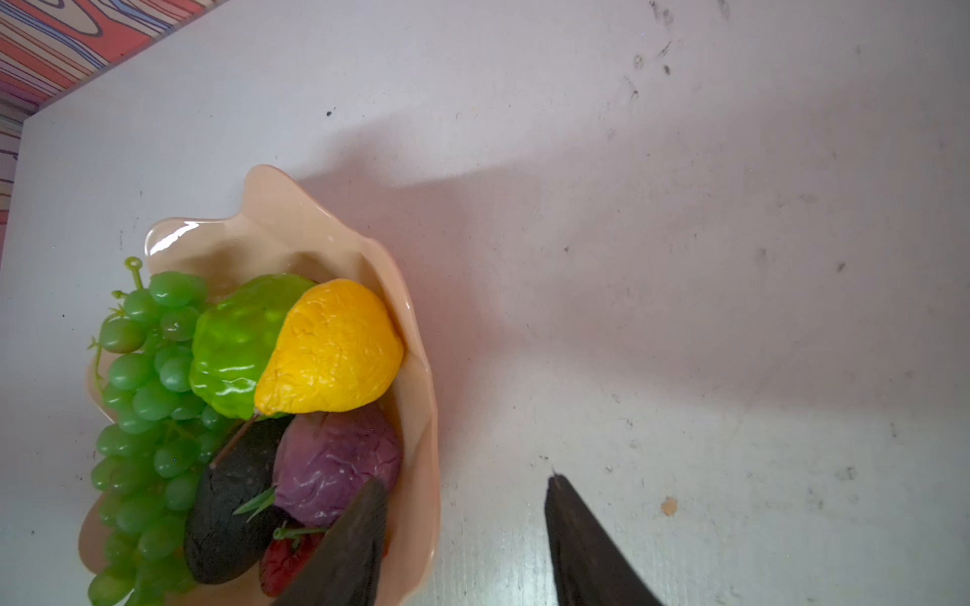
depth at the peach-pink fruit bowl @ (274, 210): 19.3 centimeters
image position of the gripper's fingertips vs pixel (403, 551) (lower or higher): Higher
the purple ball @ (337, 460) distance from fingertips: 7.6 centimeters
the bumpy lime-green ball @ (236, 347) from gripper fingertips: 12.7 centimeters
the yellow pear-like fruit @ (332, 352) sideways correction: Left 5.0 centimeters
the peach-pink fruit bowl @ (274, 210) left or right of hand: Left
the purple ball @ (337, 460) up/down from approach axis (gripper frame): Down 3.5 centimeters
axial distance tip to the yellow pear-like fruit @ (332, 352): 4.7 centimeters
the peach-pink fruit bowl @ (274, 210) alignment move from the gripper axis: Left 10.8 centimeters; up 4.4 centimeters
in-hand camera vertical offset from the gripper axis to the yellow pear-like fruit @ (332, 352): Up 1.3 centimeters
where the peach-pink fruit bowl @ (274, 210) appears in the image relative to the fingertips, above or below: Above
